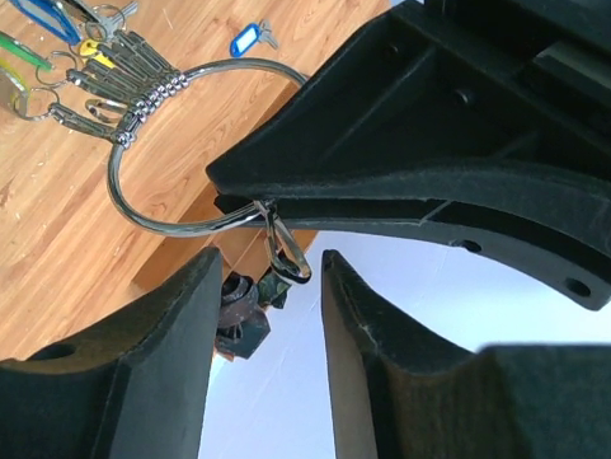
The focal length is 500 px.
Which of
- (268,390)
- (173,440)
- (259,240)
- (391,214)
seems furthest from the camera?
(268,390)

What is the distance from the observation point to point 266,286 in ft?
2.34

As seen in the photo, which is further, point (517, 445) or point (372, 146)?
point (372, 146)

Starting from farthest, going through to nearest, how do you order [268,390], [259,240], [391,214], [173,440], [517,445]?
[268,390]
[259,240]
[391,214]
[173,440]
[517,445]

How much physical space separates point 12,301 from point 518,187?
43.8cm

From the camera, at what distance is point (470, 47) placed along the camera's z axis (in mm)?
140

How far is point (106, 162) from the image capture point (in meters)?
0.45

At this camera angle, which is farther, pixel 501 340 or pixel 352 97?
pixel 501 340

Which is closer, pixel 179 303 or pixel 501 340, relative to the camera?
pixel 179 303

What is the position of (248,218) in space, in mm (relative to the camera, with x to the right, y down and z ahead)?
(-19, -4, 160)

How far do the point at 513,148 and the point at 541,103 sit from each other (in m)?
0.01

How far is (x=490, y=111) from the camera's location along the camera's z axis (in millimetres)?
137

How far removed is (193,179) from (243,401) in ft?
1.32

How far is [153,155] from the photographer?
49.4 cm

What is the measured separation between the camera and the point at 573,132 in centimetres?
11.9

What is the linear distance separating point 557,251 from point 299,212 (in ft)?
0.24

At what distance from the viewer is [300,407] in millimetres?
780

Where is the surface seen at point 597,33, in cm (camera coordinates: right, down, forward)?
(7.4, -4.9, 12.2)

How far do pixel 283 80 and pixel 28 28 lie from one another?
14.06 inches

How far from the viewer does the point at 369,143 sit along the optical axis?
0.15 meters

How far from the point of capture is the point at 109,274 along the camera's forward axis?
1.692 feet

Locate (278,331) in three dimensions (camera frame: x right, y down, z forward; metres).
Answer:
(-0.045, 0.168, 0.835)
